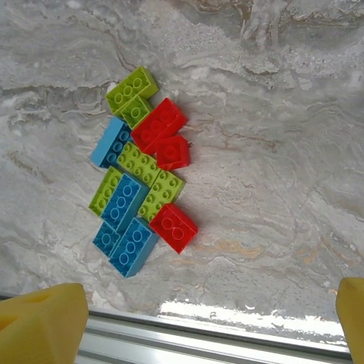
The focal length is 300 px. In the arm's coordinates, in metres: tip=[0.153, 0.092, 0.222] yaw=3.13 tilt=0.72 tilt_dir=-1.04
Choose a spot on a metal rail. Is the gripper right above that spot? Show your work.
Metal rail: at (193, 342)
Spot straight below the gripper: (301, 249)
Gap right in the image ≈ -0.120 m
Gap up in the image ≈ -0.100 m
Image right, in the arm's axes = (cos(yaw), sin(yaw)) = (cos(3.13), sin(3.13)) = (-1.000, 0.012)
Image up, in the arm's axes = (-sin(yaw), cos(yaw)) = (-0.012, -1.000)
Move = gap right * image right + gap up * image up = -0.120 * (-1.000, 0.012) + (-0.100) * (-0.012, -1.000) = (0.121, 0.099) m
Goal = tip + move = (0.153, 0.092) + (0.121, 0.099) = (0.274, 0.191) m
Distance to move = sqrt(0.121^2 + 0.099^2) = 0.156 m
Lined up (within 0.02 m)? 0.156 >= 0.02, so no
